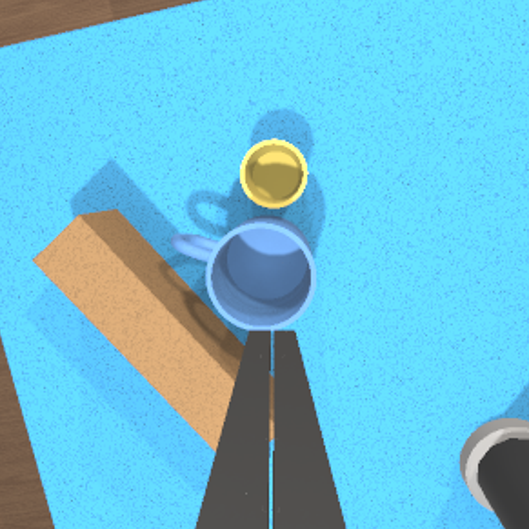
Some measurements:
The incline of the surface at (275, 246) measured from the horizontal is 0°.
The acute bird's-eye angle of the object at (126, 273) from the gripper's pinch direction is 48°.
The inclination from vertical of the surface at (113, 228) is 0°.
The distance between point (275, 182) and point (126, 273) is 15.2 cm.
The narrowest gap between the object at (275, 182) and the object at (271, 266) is 0.9 cm.
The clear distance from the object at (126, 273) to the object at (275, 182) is 10.3 cm.
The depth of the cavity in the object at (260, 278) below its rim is 8.6 cm.
